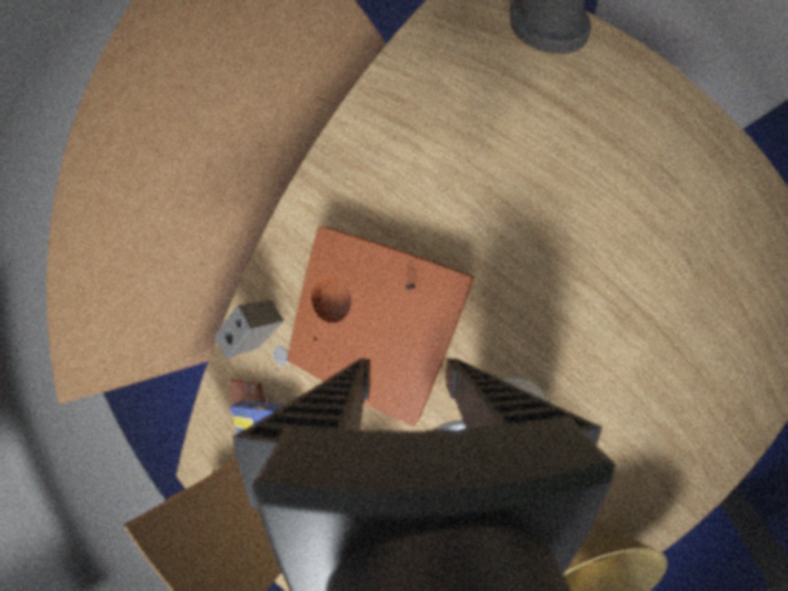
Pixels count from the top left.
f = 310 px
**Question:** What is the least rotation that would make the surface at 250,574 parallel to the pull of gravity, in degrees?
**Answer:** about 0 deg

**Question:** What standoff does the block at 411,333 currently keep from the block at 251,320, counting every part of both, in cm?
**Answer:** about 3 cm

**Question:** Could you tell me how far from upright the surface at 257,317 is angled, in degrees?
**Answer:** about 0 deg

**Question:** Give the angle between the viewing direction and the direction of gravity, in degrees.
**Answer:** about 21 deg

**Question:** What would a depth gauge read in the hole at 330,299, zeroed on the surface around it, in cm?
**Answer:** about 2 cm

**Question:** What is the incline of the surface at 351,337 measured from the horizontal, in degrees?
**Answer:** about 0 deg

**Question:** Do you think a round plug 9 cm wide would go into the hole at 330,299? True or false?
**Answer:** false

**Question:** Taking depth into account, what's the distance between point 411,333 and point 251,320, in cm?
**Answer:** about 18 cm

